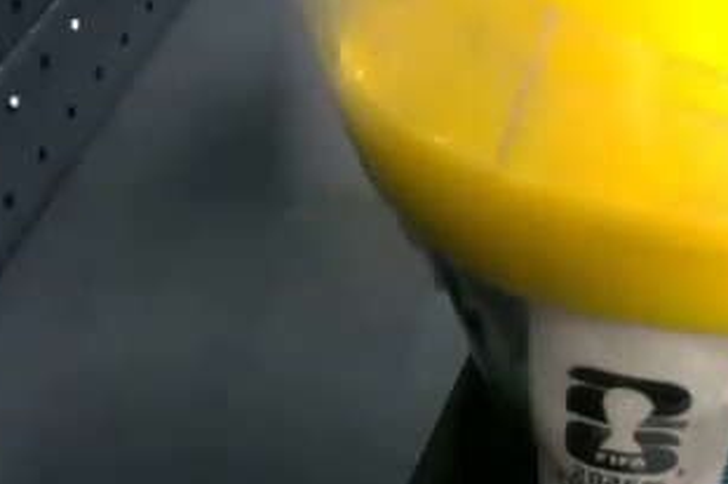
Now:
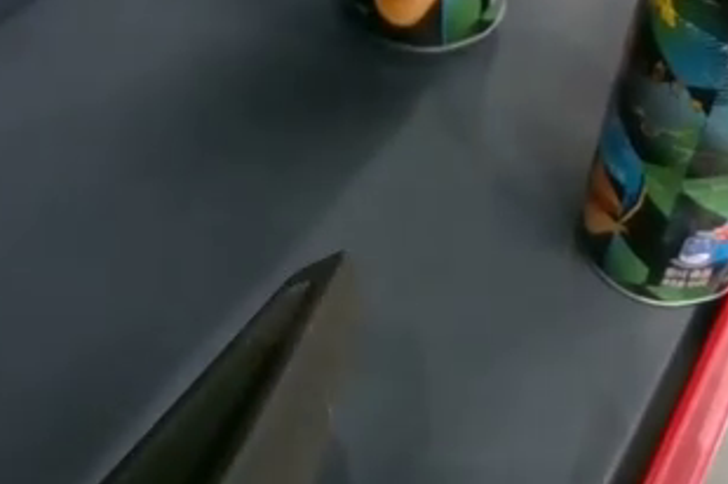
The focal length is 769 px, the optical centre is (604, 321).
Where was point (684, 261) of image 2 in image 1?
out of view
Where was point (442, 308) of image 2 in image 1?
out of view
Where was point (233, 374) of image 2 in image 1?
on the gripper
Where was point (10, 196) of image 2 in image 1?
out of view
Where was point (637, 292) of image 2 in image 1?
out of view
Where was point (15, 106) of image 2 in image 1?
out of view
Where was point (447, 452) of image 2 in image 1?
out of view
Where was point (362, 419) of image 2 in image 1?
out of view
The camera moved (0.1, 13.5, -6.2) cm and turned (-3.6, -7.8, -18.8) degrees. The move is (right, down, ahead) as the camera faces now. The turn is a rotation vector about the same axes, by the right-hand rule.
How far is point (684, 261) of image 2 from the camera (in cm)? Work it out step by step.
Match in image 1: out of view, so can't triangulate
Depth ~ 25.4 cm
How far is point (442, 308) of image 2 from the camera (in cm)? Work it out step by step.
Match in image 1: out of view, so can't triangulate
Depth ~ 25.3 cm
